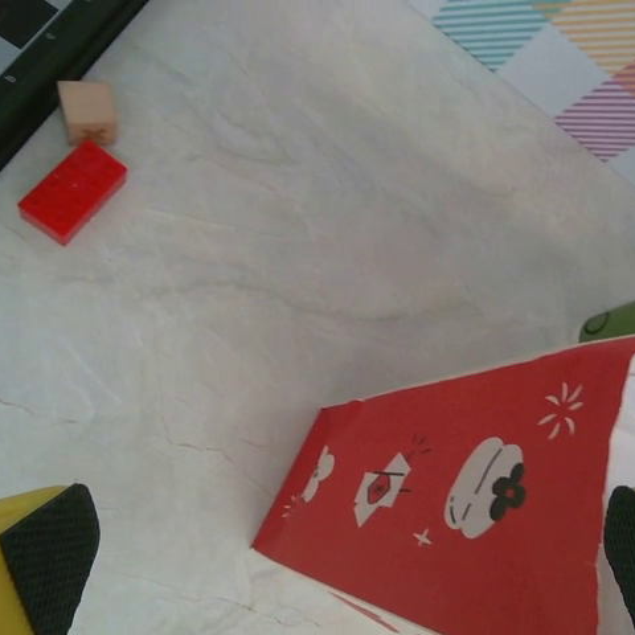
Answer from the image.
(1) Which way is the red block at (77, 188) from the gripper, left or right?
Solution: left
(2) Which way is the wooden block at (85, 99) from the gripper, left or right?
Solution: left
(3) Which way is the black-and-white chessboard at (0, 52) from the gripper, left or right?
Solution: left
(4) up or down in the cam view to aim at the black-and-white chessboard at (0, 52)
Solution: up
(5) How far does the hand have to reach forward to get level with the black-and-white chessboard at (0, 52)? Report lengths in cm.
Solution: 27.4
(6) In the eye-in-hand camera, how far vertically is the red block at (77, 188) from the gripper's approach line? Report lengths in cm. Positive means down.
Solution: -0.4
